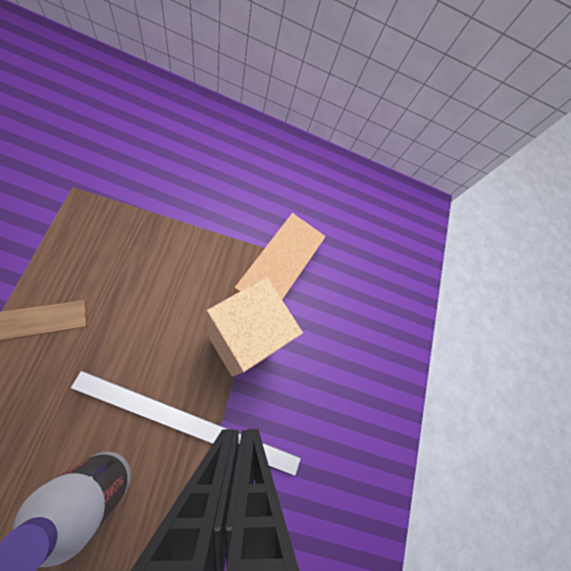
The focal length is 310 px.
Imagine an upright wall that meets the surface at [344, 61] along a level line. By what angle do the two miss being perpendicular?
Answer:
Roughly 90 degrees.
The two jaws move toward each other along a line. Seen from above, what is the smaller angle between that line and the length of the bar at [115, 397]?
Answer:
Roughly 21 degrees.
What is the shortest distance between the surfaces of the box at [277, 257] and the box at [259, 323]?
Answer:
Roughly 10 mm.
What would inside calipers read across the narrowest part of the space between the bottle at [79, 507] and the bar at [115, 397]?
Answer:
Roughly 48 mm.
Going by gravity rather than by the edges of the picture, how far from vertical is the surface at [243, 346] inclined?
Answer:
Roughly 90 degrees.
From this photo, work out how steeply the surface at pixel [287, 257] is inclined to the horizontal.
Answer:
Roughly 0 degrees.
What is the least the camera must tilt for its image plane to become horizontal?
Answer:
Roughly 22 degrees.
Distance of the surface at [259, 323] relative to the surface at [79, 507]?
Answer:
Roughly 201 mm.
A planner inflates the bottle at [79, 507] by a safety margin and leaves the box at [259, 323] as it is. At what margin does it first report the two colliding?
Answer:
Roughly 152 mm.
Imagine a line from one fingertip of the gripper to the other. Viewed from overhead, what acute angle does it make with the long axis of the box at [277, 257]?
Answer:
Roughly 57 degrees.
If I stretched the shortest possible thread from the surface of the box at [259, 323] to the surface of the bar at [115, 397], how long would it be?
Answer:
Roughly 60 mm.
